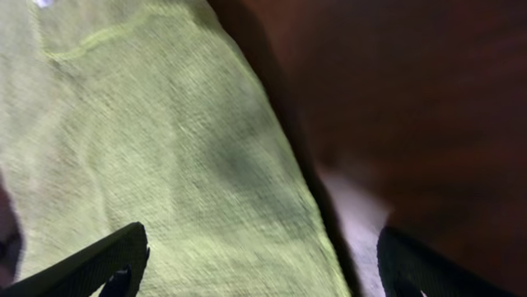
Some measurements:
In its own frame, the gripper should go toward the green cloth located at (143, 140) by 65 mm to the left and 14 mm up.
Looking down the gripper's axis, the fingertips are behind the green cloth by 62 mm.
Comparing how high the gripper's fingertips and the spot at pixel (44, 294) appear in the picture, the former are higher.
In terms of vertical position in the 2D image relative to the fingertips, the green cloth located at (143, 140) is further up.
